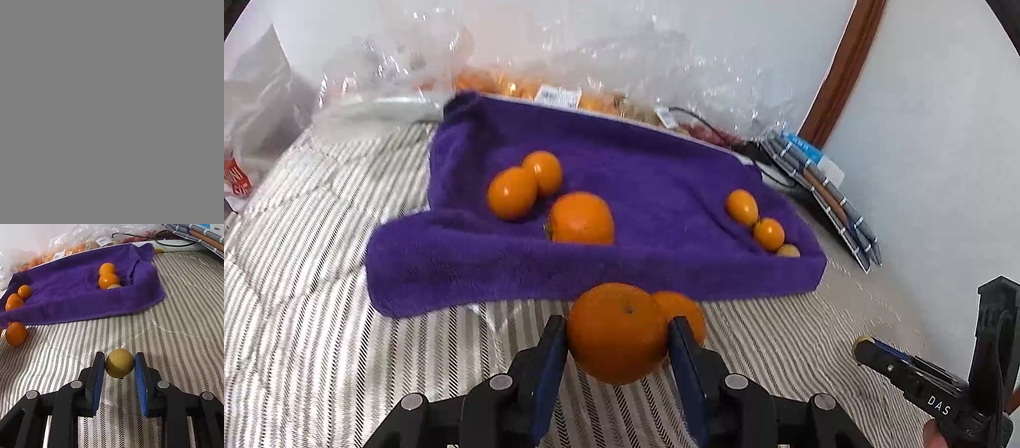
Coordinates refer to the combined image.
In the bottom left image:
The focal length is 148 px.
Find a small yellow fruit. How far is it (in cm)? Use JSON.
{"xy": [119, 363], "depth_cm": 10.8}
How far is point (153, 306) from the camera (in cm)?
20.2
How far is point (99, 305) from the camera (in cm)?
19.2
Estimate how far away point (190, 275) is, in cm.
24.6
